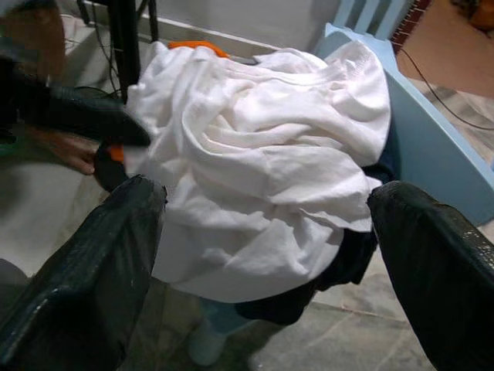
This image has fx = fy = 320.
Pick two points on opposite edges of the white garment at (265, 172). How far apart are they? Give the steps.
Actual size ≈ 21.2 cm
Opposite edges: (141, 172), (362, 172)
Size in the image = 362 − 141 = 221 px
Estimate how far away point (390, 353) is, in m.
0.88
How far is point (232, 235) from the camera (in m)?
0.27
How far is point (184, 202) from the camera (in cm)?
26.6
